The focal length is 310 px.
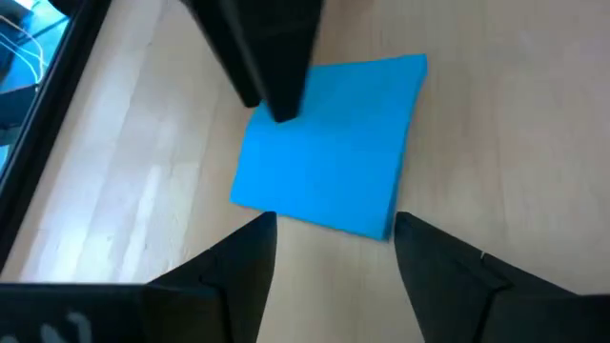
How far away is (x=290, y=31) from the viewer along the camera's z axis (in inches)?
4.22

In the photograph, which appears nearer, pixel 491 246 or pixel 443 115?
pixel 491 246

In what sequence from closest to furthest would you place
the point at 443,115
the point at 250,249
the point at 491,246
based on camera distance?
1. the point at 250,249
2. the point at 491,246
3. the point at 443,115

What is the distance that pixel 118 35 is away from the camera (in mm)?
284

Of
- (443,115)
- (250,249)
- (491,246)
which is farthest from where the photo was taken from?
(443,115)

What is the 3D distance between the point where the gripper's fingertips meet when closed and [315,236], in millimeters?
18

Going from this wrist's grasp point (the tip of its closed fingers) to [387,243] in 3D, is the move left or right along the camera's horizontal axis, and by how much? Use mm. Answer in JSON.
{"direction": "right", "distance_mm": 19}

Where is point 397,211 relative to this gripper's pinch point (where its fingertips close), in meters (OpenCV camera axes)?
(0.023, -0.006, 0.004)

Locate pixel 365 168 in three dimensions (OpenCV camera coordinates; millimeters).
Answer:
(23, -2, 122)

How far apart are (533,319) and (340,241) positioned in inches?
2.92

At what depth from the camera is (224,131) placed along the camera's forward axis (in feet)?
0.56

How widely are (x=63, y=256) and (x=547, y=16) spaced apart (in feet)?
0.95

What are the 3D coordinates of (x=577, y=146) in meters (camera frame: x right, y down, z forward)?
(0.084, -0.009, 0.095)

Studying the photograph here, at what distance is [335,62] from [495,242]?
0.343 ft

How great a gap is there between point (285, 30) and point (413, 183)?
0.234 feet

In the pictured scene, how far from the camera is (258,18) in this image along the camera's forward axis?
101 millimetres

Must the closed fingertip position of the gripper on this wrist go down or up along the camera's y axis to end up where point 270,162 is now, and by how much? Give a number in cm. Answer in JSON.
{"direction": "up", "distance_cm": 2.5}

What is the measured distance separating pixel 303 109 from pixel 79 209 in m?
0.18

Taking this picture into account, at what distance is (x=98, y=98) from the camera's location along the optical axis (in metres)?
0.26

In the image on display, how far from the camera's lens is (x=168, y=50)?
232 mm

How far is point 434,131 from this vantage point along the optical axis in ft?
0.38

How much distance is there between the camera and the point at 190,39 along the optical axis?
0.728ft

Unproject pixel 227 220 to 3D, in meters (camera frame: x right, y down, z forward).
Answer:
(-0.039, 0.022, 0.149)

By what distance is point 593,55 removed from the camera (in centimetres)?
10.1

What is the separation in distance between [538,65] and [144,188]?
0.670ft

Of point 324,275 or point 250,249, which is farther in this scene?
point 324,275

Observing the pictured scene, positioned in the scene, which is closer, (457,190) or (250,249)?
(250,249)
